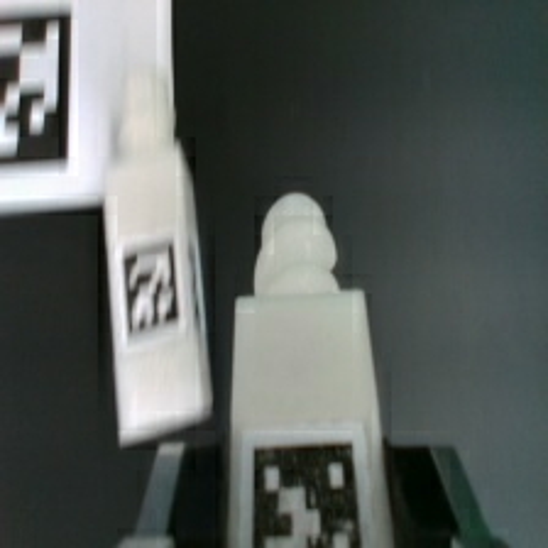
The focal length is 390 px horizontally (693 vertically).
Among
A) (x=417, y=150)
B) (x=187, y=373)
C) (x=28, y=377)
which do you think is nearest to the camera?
(x=187, y=373)

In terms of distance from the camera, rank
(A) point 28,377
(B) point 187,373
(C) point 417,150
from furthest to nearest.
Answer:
1. (C) point 417,150
2. (A) point 28,377
3. (B) point 187,373

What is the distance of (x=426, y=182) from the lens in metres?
0.190

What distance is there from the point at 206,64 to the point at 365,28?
82 mm

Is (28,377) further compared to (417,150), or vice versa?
(417,150)

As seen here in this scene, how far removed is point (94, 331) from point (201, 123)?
7.4 centimetres

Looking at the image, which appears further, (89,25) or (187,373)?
(89,25)

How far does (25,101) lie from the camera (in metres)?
0.186

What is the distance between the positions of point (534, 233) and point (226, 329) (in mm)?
152

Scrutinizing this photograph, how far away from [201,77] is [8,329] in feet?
0.359

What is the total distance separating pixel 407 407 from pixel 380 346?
1.9 cm

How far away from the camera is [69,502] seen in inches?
6.51

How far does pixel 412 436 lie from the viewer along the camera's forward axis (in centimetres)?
17.4

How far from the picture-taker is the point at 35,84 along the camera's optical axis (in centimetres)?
18.8

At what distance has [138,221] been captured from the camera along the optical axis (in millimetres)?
151

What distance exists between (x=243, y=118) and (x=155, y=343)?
79 mm

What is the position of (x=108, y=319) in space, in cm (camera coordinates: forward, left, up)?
(17.5, 7.6, -1.3)

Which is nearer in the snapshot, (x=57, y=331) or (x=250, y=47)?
(x=57, y=331)

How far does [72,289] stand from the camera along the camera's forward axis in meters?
0.176

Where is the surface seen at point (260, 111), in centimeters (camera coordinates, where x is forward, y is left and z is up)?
(19.2, 0.9, 4.4)

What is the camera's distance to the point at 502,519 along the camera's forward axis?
0.565 feet

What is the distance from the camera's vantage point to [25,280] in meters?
0.176

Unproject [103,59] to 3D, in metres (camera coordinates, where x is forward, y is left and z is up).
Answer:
(0.192, 0.086, 0.058)
